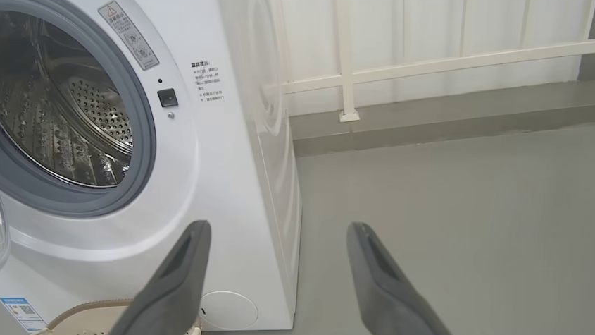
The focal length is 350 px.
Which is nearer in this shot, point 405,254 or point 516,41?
point 405,254

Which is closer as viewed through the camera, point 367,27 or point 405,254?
point 405,254

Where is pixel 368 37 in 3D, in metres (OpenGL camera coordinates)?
(0.231, 0.428, -1.178)

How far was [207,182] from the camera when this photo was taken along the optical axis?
45.9 centimetres

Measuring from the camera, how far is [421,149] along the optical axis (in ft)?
3.789

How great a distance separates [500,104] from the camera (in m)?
1.214

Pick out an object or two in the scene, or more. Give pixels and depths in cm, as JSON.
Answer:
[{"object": "white railing", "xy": [454, 63], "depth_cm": 117.6}]

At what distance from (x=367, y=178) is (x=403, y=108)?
39.7 cm

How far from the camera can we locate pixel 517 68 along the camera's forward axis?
1245 mm

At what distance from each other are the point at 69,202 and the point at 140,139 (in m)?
0.187

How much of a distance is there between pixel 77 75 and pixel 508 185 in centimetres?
104.8

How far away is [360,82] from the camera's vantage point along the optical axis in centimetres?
119.3

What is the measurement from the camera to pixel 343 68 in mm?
1153

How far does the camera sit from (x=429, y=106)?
1.288m

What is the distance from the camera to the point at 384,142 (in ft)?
3.916

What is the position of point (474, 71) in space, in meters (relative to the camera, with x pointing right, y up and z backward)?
(0.612, 0.332, -1.266)

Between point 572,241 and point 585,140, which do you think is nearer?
point 572,241

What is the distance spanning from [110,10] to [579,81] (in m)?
1.458
